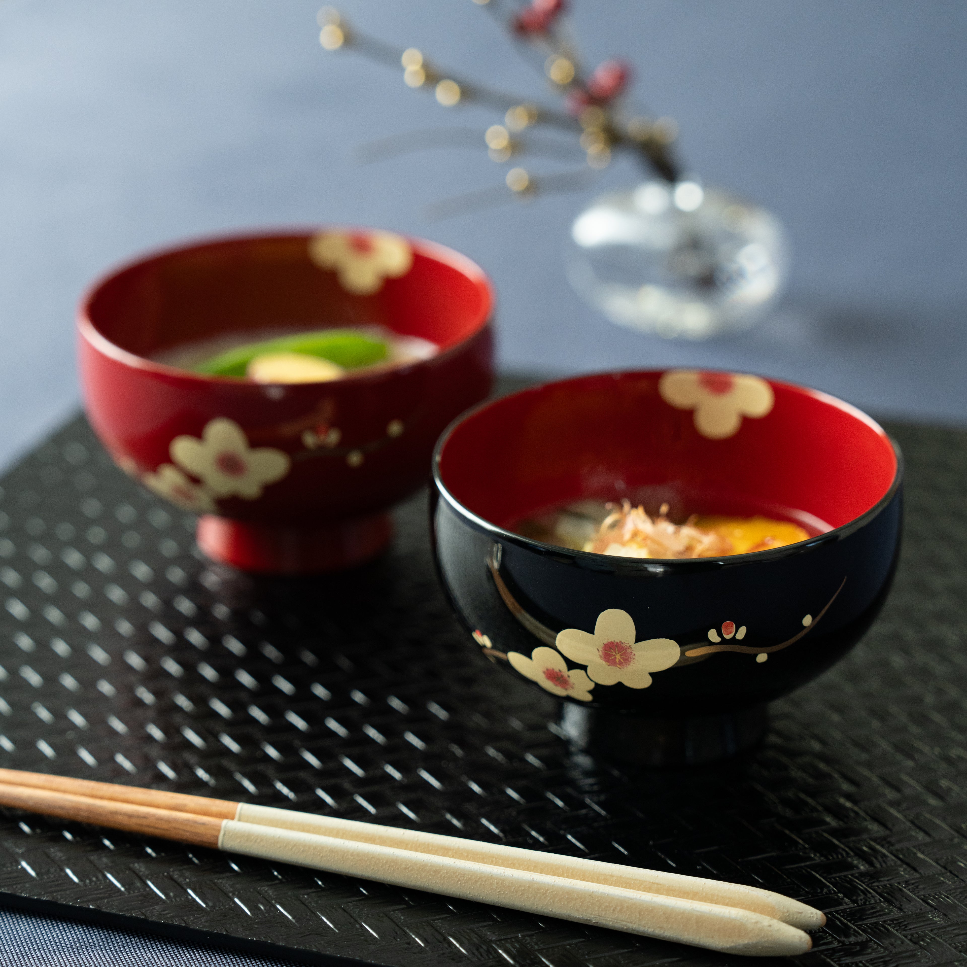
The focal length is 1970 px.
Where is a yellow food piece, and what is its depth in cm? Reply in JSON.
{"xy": [751, 532], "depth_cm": 51.5}
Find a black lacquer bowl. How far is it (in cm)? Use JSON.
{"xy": [667, 613], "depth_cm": 44.3}
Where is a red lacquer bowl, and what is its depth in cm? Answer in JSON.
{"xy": [284, 432], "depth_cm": 53.5}
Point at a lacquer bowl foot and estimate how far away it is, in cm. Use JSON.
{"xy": [663, 735], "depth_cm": 48.6}
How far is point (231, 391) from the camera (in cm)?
52.9
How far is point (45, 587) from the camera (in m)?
0.571
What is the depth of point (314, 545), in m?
0.577
